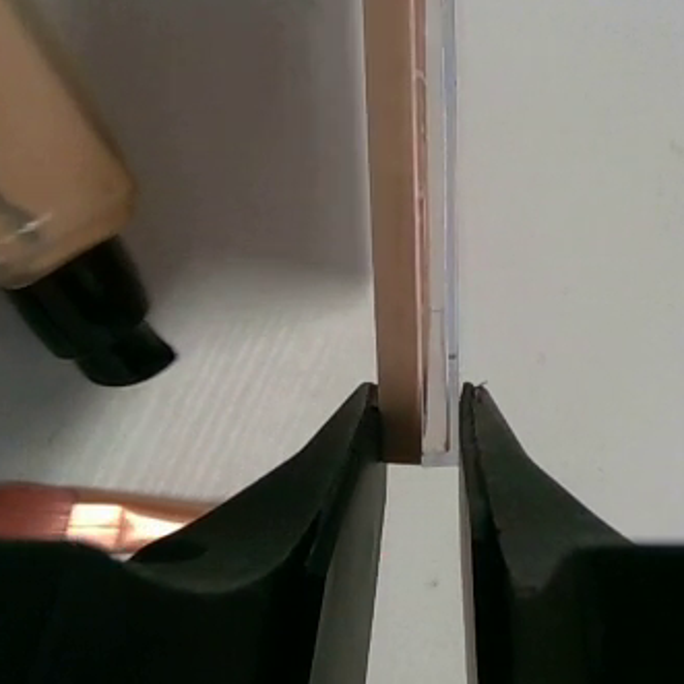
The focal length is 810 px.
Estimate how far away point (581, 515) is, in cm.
9.0
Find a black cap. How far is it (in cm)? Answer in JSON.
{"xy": [87, 308], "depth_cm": 15.6}
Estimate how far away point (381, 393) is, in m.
0.125
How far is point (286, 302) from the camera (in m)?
0.217
